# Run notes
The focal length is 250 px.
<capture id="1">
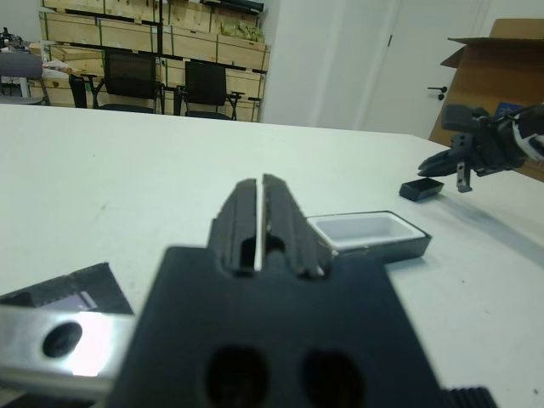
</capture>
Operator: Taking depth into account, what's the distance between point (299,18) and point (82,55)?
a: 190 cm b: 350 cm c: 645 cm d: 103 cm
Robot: a
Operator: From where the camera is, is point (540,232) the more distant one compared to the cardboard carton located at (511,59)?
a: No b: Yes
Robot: a
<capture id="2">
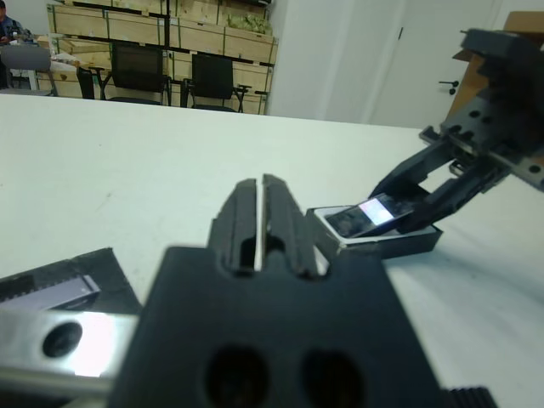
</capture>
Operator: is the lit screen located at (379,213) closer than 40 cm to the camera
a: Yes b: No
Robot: a
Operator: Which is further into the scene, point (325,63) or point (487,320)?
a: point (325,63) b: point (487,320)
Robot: a
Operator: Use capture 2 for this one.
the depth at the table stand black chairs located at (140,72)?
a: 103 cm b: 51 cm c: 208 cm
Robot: c
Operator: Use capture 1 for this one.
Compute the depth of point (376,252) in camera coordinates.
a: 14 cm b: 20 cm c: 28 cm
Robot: b
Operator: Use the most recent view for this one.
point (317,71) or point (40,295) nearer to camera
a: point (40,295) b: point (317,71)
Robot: a
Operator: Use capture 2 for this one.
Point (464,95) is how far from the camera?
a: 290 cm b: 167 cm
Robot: b
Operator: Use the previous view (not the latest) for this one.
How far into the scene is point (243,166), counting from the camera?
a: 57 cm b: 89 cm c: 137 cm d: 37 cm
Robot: d
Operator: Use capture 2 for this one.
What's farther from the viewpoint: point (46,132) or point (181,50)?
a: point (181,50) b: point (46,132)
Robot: a
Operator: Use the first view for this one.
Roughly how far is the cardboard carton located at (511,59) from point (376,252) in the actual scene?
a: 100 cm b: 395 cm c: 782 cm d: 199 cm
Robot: d
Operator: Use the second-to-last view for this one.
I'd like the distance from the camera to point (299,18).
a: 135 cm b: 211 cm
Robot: b
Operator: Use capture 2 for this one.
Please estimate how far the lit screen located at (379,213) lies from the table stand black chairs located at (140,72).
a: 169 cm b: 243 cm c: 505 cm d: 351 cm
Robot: b
